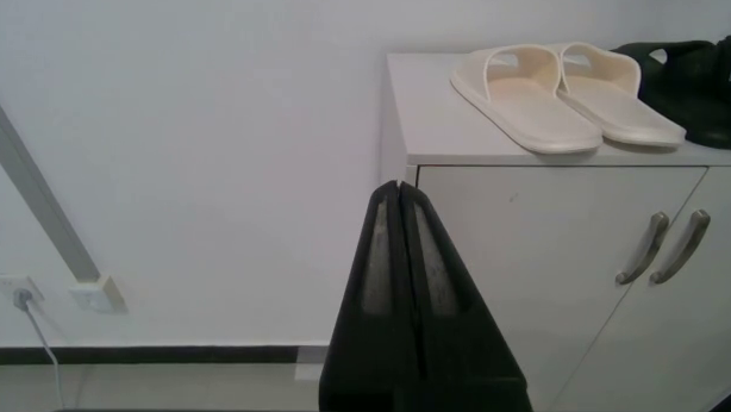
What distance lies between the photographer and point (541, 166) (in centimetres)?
27.1

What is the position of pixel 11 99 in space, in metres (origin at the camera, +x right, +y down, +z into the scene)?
(-0.443, -0.133, 0.482)

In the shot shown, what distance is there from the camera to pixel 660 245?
12.52 inches

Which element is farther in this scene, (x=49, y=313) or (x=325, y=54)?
(x=49, y=313)

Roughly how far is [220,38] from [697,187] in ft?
1.600

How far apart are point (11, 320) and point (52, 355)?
0.101 meters

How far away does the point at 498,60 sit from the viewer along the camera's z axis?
1.065 ft

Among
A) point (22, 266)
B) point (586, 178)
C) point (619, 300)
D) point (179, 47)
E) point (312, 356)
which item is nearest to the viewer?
point (586, 178)

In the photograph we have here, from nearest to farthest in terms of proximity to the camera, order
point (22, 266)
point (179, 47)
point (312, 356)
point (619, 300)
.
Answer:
point (619, 300), point (179, 47), point (22, 266), point (312, 356)

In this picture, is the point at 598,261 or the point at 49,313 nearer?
the point at 598,261

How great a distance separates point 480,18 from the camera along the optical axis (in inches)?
17.98

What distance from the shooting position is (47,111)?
0.492m

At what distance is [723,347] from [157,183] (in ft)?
2.460

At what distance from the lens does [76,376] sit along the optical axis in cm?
79.3

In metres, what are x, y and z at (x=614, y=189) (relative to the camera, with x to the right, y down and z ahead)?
(0.188, -0.012, 0.289)

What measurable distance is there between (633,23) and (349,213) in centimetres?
44.5

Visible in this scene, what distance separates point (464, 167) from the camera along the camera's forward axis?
0.876 feet

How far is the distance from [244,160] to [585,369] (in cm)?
51.2

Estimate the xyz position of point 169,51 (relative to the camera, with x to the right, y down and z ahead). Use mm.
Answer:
(-231, -182, 457)

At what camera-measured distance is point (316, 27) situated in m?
0.451

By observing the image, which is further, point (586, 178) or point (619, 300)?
point (619, 300)

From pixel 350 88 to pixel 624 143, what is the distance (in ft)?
1.031

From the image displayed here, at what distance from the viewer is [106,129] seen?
0.508 m
